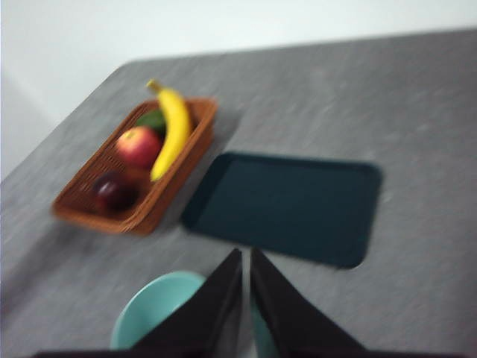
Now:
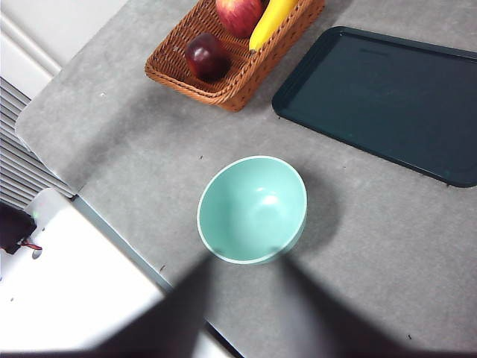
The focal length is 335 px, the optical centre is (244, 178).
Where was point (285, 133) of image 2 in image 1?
[196, 248]
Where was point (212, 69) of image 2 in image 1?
[120, 200]
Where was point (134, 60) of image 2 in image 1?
[44, 200]
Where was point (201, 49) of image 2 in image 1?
[107, 185]
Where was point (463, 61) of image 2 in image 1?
[325, 166]
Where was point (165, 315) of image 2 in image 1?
on the gripper
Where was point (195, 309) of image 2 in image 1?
on the gripper
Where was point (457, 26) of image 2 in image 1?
[315, 141]
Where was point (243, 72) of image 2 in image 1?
[148, 199]
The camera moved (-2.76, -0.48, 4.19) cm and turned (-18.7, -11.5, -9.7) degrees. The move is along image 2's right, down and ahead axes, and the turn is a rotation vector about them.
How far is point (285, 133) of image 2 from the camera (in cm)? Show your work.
Same point in image 1: (196, 248)
Lens distortion: small
With the camera's turn undone = (196, 248) rotated by (18.7, 11.5, 9.7) degrees = (262, 134)
Disparity in x = 262 - 285 = -23 px
Pixels from centre = 262 - 244 = 18 px
Depth = (focal length * move right - pixels from centre * move ahead) / disparity = (335 * (-2.76) - 18 * 4.19) / (-23) = (-924.6 - 75.42) / (-23) = -1000.02 / (-23) = 43.5 cm
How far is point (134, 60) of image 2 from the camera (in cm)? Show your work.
Same point in image 1: (44, 200)
Lens distortion: small
With the camera's turn undone = (44, 200) rotated by (18.7, 11.5, 9.7) degrees = (128, 64)
Disparity in x = 128 - 134 = -6 px, too small to triangulate
Depth by eye ~ 65.3 cm
